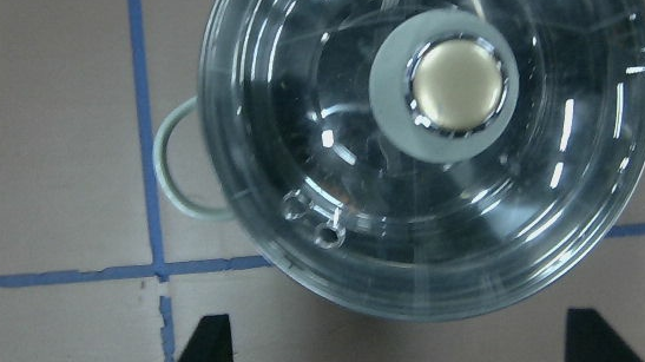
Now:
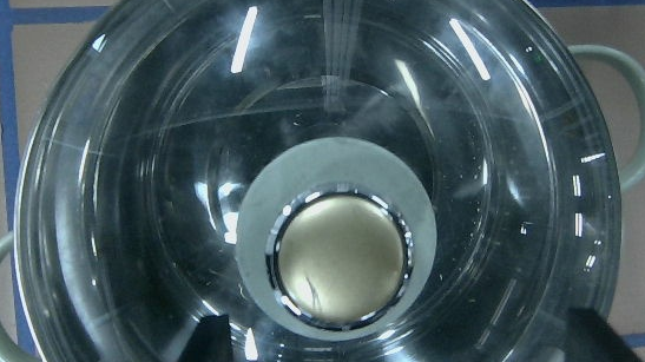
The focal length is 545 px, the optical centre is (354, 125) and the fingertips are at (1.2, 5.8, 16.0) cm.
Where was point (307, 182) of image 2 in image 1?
[426, 34]
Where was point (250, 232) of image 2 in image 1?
[383, 80]
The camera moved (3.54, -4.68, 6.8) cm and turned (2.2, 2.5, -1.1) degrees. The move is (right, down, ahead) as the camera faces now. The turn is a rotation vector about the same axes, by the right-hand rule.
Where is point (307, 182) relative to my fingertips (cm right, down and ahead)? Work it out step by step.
In image 1: (426, 34)
Lens distortion: small
With the camera's turn undone = (426, 34) rotated by (-2.2, -2.5, 1.1) degrees = (403, 57)
Shift in y = 57 - 182 = -125 px
Pixels from centre = 57 - 125 = -68 px
Depth = (focal length * move down - pixels from centre * move ahead) / shift = (545 * (-4.68) - (-68) * 6.8) / (-125) = (-2550.6 - (-462.4)) / (-125) = -2088.2 / (-125) = 16.7 cm
Right of the camera = (x - centre x) * depth / focal length = (307 - 354) * 16.7 / 545 = -1.4 cm
Down from the camera = (y - centre y) * depth / focal length = (182 - 125) * 16.7 / 545 = 1.7 cm
Offset = (right, down, depth) - fingertips = (-1.4, 1.7, 16.7) - (1.2, 5.8, 16.0) = (-2.6, -4.1, 0.7) cm
Between the fingers? no
